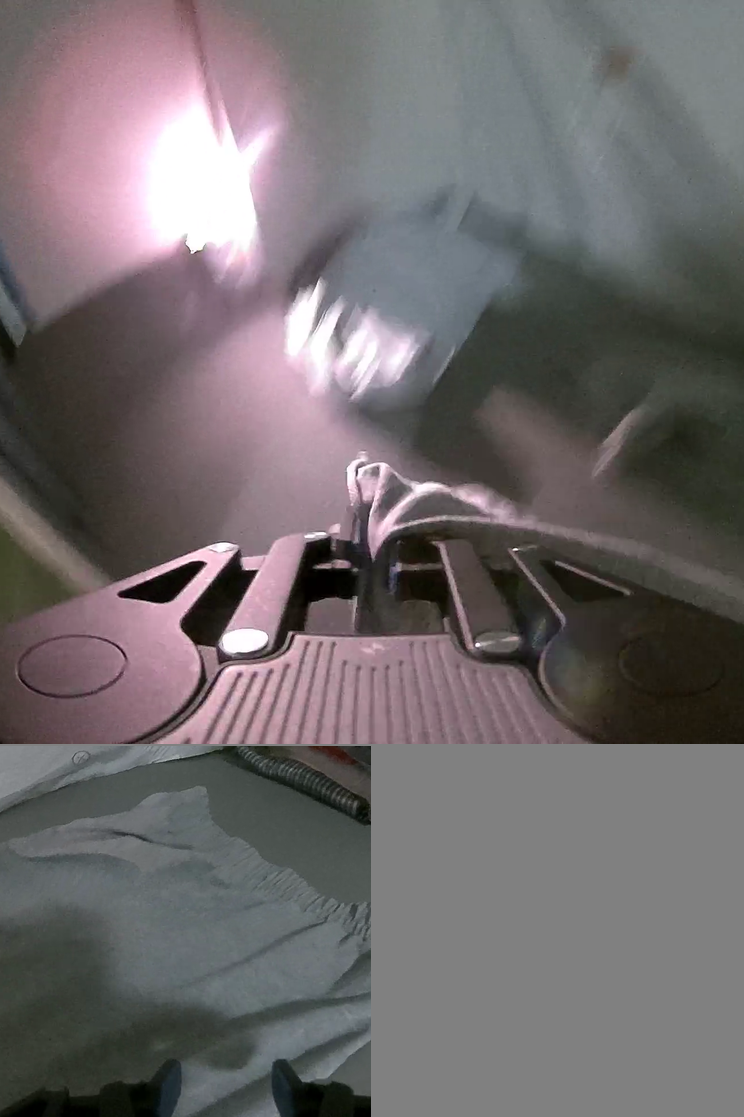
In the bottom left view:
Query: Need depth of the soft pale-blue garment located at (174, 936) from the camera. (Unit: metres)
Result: 0.258 m
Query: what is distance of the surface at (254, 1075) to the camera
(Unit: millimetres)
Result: 156 mm
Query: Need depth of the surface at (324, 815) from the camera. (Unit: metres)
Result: 0.412 m
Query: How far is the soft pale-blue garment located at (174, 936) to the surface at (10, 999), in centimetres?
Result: 13.2 cm
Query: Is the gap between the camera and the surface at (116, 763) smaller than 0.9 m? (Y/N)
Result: Y
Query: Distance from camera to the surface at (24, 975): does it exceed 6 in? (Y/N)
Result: Y
